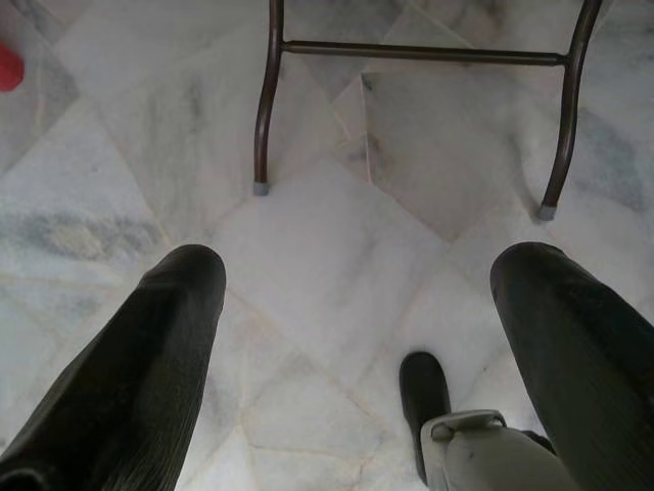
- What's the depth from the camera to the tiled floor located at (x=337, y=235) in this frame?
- 0.674 metres.
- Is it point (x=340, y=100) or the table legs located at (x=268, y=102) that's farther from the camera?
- Point (x=340, y=100).
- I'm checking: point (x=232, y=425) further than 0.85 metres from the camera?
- Nope.
